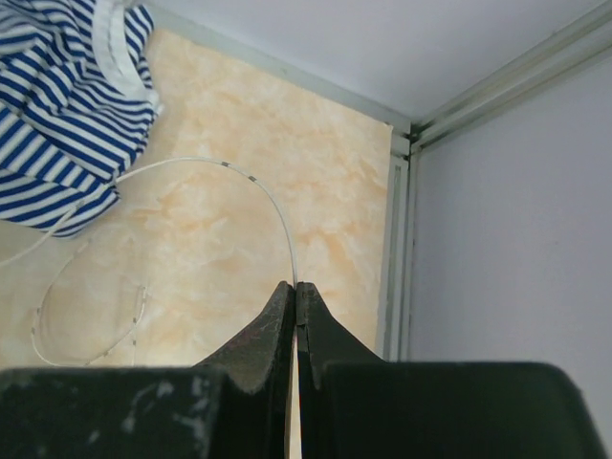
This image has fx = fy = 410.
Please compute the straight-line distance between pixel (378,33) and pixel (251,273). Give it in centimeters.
About 26.1 cm.
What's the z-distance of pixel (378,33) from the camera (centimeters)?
That's 40.1 cm.
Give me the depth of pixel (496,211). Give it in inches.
Pixel (496,211) sits about 16.4 in away.
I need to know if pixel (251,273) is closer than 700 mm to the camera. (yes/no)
Yes.
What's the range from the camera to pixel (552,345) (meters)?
That's 0.331 m.
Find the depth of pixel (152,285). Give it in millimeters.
Close to 326 mm.
